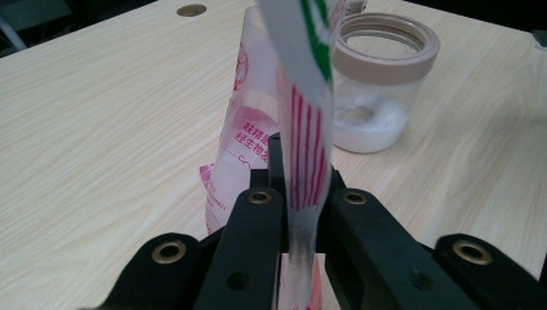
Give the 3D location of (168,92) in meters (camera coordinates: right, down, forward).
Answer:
(-0.121, -0.072, 0.321)

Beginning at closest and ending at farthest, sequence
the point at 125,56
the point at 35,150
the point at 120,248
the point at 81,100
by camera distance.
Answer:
the point at 120,248, the point at 35,150, the point at 81,100, the point at 125,56

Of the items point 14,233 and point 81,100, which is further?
point 81,100

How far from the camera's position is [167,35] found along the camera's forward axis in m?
0.411

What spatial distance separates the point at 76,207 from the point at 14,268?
52mm

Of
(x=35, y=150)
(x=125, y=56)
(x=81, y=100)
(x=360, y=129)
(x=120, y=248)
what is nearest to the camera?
(x=120, y=248)

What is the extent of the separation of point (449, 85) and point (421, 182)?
0.154m

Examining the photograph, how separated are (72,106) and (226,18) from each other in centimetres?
25.7

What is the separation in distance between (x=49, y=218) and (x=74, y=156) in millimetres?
65

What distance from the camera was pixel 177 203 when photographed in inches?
8.86

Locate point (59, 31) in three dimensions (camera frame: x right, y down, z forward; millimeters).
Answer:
(-1134, -657, 1475)

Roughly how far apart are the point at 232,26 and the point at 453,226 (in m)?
0.384

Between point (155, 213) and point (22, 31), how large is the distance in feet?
5.470

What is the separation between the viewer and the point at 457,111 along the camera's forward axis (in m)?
0.288

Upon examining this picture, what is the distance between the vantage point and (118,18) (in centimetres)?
45.5

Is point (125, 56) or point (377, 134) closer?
point (377, 134)

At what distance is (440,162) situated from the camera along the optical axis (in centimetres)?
24.6

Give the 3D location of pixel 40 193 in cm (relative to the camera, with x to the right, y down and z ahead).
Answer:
(-19.7, 3.2, 23.5)

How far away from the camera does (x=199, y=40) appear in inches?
15.70

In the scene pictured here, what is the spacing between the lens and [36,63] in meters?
0.369

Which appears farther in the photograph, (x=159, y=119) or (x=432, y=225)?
(x=159, y=119)

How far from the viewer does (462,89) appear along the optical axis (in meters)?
0.312

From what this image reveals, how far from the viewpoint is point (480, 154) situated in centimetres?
25.0
